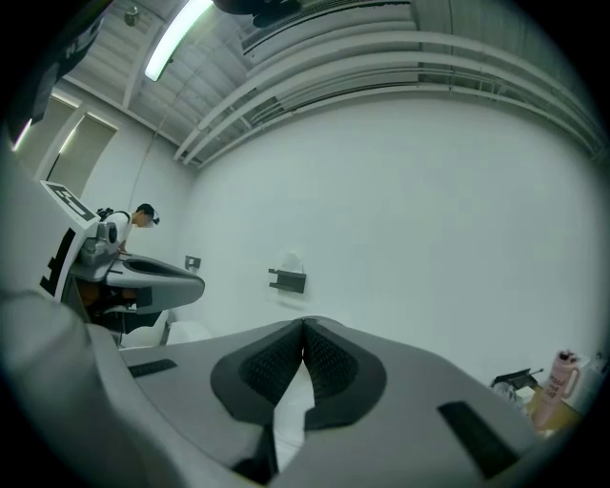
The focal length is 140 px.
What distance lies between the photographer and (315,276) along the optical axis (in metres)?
0.691

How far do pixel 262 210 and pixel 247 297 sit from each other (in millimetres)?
607

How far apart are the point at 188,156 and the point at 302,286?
106.77 inches

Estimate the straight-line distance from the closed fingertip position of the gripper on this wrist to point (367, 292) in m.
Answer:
0.558

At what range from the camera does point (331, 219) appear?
2.419 feet

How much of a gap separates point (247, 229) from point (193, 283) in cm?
96.1

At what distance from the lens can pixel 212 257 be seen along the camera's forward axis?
3.765 ft

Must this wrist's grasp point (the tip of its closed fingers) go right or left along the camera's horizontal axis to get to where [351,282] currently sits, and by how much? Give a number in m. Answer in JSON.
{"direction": "right", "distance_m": 0.217}

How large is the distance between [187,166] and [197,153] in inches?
12.84

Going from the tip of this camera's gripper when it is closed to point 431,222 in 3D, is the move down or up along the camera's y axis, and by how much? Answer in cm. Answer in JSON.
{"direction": "up", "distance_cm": 16.0}

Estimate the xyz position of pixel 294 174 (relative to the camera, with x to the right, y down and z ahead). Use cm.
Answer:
(-6.2, -50.6, 95.1)

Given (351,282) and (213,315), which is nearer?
(351,282)

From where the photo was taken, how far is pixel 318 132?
986mm

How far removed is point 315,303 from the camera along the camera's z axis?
657 millimetres

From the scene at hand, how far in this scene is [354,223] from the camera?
0.677m

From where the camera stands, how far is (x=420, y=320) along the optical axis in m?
0.440

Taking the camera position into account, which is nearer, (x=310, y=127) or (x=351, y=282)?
(x=351, y=282)

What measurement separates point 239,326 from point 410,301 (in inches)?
37.59

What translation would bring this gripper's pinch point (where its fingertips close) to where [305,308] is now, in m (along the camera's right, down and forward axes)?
(0.015, 0.249, 0.564)

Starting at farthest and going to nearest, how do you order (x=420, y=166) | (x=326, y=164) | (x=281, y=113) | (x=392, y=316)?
(x=281, y=113)
(x=326, y=164)
(x=420, y=166)
(x=392, y=316)

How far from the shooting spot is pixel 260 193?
1063 millimetres

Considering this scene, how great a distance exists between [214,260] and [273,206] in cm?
69.6

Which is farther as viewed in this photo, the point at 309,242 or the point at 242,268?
the point at 242,268

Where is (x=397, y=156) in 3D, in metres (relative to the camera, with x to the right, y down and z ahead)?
(0.536, -0.512, 0.656)

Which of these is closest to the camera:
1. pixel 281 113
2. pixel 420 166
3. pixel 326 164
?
pixel 420 166

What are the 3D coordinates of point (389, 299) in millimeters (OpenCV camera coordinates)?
(351, 218, 521)

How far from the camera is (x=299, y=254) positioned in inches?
30.08
